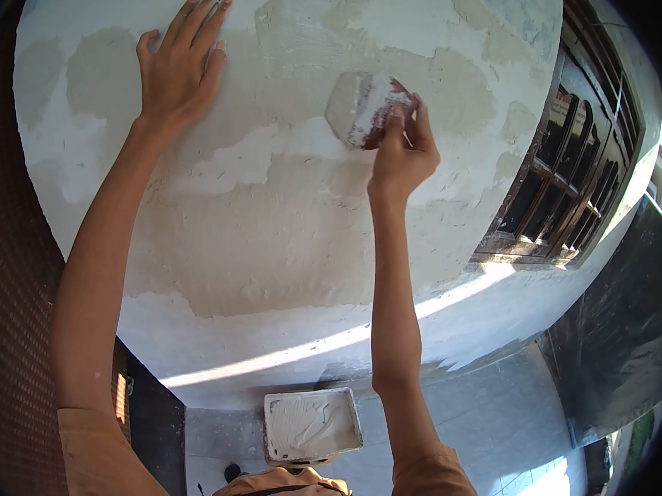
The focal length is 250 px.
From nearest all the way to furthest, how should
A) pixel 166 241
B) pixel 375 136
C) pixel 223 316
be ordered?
1. pixel 375 136
2. pixel 166 241
3. pixel 223 316

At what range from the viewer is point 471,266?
594mm

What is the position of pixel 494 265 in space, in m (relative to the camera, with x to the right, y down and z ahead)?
(0.473, 0.047, 0.622)

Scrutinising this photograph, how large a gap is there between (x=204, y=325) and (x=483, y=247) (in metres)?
0.73

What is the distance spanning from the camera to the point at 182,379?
778mm

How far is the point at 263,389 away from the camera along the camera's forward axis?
0.95 m

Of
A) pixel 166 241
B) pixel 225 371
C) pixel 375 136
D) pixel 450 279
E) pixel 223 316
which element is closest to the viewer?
pixel 375 136

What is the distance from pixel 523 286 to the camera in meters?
0.76

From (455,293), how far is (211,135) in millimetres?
664

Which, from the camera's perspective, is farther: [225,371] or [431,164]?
[225,371]

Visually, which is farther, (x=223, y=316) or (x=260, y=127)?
(x=223, y=316)

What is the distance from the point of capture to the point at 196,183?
0.30 metres

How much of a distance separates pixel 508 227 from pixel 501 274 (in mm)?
148

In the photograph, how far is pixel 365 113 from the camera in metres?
0.27

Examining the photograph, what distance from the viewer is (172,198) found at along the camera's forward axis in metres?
0.31

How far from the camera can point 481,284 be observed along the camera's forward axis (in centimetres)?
63.7

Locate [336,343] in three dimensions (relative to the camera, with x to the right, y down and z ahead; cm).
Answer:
(1.8, 27.7, 70.7)

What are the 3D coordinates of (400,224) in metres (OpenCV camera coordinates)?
(0.078, -0.026, 0.275)

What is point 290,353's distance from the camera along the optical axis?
0.71 metres

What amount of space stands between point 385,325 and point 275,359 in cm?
54.5

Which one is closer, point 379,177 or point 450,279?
point 379,177

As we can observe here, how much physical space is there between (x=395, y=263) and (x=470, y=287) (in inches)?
18.84

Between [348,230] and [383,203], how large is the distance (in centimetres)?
15.0
